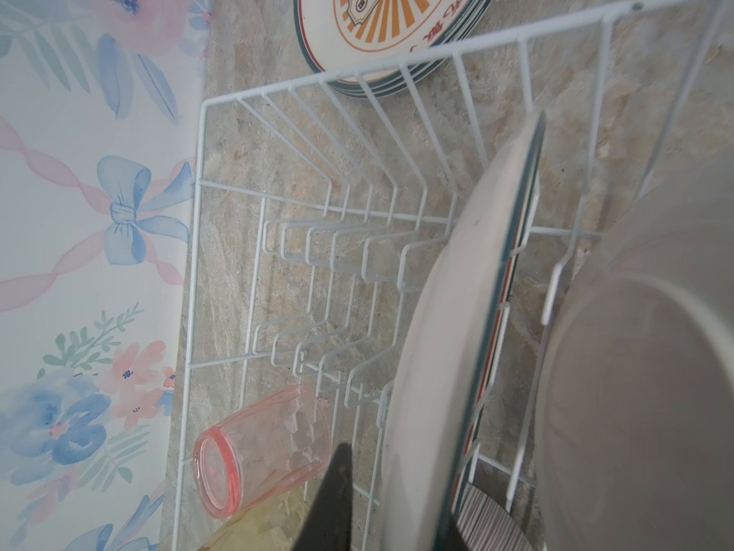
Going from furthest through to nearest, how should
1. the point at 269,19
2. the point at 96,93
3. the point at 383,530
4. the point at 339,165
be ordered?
the point at 96,93 → the point at 269,19 → the point at 339,165 → the point at 383,530

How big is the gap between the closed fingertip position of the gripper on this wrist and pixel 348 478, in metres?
0.02

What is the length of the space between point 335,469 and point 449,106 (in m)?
0.25

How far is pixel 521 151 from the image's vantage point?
78 millimetres

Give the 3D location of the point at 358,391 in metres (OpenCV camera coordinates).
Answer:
(-0.008, 0.105, 0.297)

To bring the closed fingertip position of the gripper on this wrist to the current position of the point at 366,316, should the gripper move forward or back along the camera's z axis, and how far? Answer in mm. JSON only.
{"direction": "forward", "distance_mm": 200}

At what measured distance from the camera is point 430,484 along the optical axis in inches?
2.52

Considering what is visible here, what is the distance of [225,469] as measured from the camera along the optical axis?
23.4cm

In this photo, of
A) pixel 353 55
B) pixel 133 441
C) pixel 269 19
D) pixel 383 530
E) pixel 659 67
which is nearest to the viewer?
pixel 383 530

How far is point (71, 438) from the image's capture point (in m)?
0.46

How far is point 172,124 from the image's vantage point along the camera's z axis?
1.552 feet

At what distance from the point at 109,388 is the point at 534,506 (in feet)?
1.93

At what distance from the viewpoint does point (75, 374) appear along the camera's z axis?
0.45 meters

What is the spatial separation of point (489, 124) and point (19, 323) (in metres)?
0.58

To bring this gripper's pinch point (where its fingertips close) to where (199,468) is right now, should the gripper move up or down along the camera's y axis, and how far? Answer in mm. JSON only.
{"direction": "down", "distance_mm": 96}

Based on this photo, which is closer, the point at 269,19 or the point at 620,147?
the point at 620,147

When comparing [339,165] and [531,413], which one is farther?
[339,165]

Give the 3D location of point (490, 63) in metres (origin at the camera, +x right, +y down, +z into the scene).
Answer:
(0.091, -0.145, 0.228)

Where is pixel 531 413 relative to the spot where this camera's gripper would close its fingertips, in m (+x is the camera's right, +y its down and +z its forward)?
(0.114, 0.036, 0.118)

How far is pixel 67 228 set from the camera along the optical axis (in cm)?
41.1

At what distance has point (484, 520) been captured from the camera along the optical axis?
0.606 ft

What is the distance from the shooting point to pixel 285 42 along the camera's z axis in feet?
1.17

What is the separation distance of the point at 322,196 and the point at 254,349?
0.20 meters

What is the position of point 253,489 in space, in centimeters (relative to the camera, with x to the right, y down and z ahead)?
(-8.6, 15.2, 23.3)

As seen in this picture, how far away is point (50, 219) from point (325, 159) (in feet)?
1.21

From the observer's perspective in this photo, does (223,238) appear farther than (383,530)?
Yes
